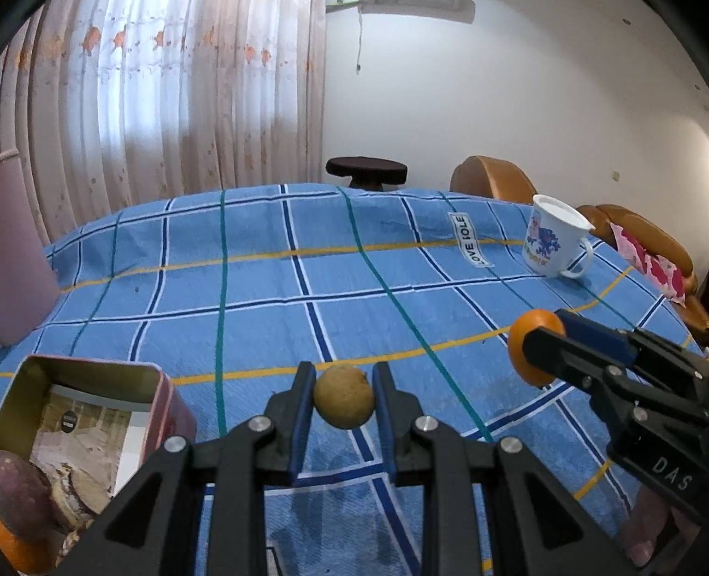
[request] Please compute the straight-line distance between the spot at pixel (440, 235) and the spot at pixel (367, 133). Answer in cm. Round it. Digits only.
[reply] 224
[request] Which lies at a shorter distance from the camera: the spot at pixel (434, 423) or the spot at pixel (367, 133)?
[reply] spot at pixel (434, 423)
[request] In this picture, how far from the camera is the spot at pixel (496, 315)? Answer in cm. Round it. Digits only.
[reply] 25
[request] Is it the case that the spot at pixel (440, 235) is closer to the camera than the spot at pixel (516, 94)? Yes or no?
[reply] Yes
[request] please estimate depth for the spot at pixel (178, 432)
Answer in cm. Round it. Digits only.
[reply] 11
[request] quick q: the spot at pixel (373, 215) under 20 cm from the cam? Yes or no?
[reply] No
